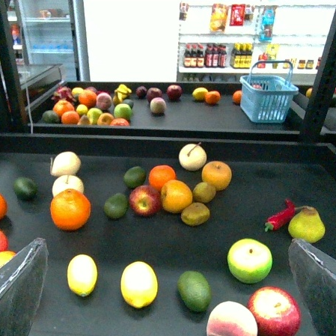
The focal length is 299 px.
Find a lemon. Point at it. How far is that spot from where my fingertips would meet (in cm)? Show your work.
Where the fingertips would meet: pixel (165, 250), depth ~ 10.0 cm
Lemon: pixel (138, 284), depth ~ 52.6 cm
Ahead = object depth - fingertip depth = 52.6 - 10.0 = 42.6 cm
Right of the fingertips ~ -1.3 cm
Down from the fingertips ~ 15.7 cm
Total distance = sqrt(ahead**2 + right**2 + down**2) = sqrt(42.6**2 + (-1.3)**2 + 15.7**2) = 45.4 cm
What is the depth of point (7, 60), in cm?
95.5
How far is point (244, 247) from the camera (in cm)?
58.6
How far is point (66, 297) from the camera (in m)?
0.561
